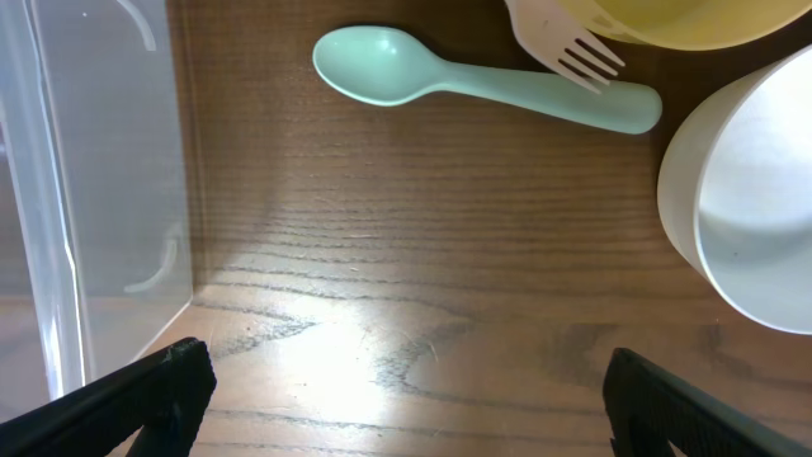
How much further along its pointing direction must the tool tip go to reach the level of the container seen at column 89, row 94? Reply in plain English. Roughly 12.7 cm ahead of the tips.
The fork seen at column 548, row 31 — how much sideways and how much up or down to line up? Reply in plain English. Jog 6.4 cm right and 7.5 cm up.
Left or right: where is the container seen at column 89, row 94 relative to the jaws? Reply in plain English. Left.
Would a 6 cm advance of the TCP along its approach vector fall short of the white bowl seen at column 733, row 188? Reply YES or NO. YES
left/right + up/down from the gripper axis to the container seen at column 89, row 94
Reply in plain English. The gripper should go 14.8 cm left and 4.8 cm up.
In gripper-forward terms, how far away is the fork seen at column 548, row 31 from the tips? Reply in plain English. 13.1 cm.
